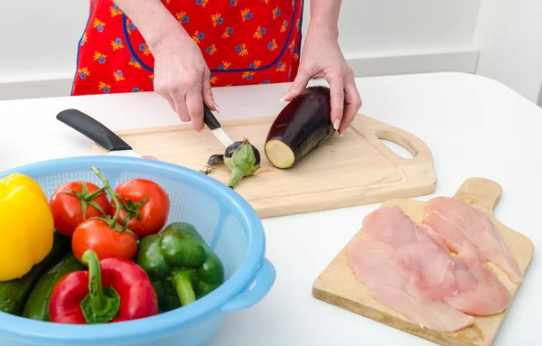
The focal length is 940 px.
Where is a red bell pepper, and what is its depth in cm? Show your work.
Pixel: (103, 293)
Endpoints: (51, 299), (154, 287)
Size in pixels = √((154 - 51)² + (299 - 287)²) = 104 px
Real size ≈ 8.7 cm
Depth = focal length · real size / size in pixels = 940 · 8.7 / 104 = 78.6 cm
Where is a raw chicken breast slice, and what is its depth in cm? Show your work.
Pixel: (395, 287)
Endpoints: (349, 247), (454, 331)
Size in pixels = √((454 - 349)² + (331 - 247)²) = 134 px
Real size ≈ 13.6 cm
Depth = focal length · real size / size in pixels = 940 · 13.6 / 134 = 95.4 cm
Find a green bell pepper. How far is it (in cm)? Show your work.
Pixel: (180, 265)
Endpoints: (153, 234), (205, 294)
Size in pixels = √((205 - 153)² + (294 - 234)²) = 79 px
Real size ≈ 7.2 cm
Depth = focal length · real size / size in pixels = 940 · 7.2 / 79 = 85.7 cm
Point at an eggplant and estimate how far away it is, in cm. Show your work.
Pixel: (300, 127)
Endpoints: (272, 163), (329, 88)
Size in pixels = √((329 - 272)² + (163 - 88)²) = 94 px
Real size ≈ 12.4 cm
Depth = focal length · real size / size in pixels = 940 · 12.4 / 94 = 124.0 cm
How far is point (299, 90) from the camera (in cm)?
132.4
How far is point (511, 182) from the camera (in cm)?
122.0
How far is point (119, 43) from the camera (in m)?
1.425
